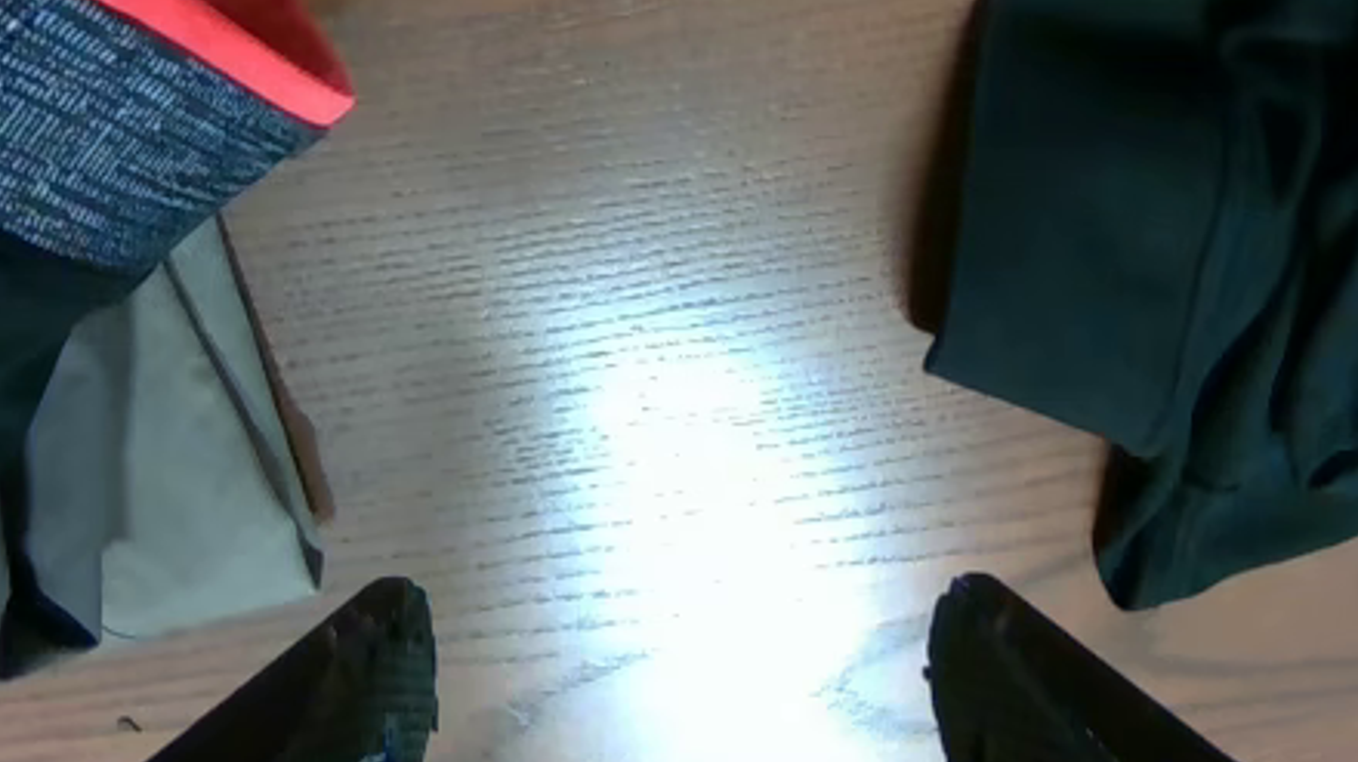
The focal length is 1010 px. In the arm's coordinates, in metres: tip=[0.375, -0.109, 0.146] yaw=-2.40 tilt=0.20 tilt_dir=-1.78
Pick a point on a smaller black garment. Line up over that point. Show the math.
Smaller black garment: pixel (1313, 242)
Where the gripper would land: (575, 199)
Gap right in the image ~ 0.172 m
Gap up in the image ~ -0.007 m
Image right, in the arm's axes = (cos(yaw), sin(yaw)) = (cos(-2.40), sin(-2.40)) = (-0.737, -0.675)
Image up, in the arm's axes = (-sin(yaw), cos(yaw)) = (0.675, -0.737)
Move = gap right * image right + gap up * image up = 0.172 * (-0.737, -0.675) + (-0.007) * (0.675, -0.737) = (-0.131, -0.111) m
New position = tip + move = (0.375, -0.109) + (-0.131, -0.111) = (0.244, -0.220) m
Distance to move = sqrt((-0.131)**2 + (-0.111)**2) = 0.172 m
Lined up before the move (within 0.02 m)? 0.172 >= 0.02, so no
